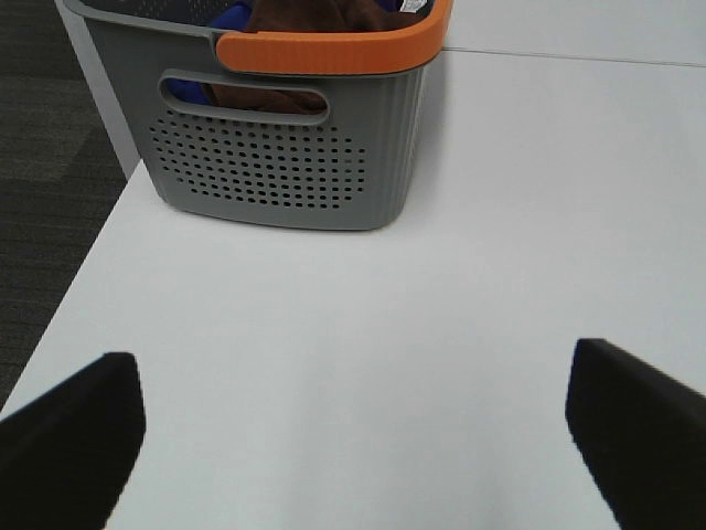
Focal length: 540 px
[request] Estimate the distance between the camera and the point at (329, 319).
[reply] 0.428 metres
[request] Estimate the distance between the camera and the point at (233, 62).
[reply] 0.346 metres
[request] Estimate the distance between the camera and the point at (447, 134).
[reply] 0.584 metres
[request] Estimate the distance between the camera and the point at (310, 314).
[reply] 0.431 metres
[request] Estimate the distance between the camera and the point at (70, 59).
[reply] 1.976 metres
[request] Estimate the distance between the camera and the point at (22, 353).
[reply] 1.188 metres
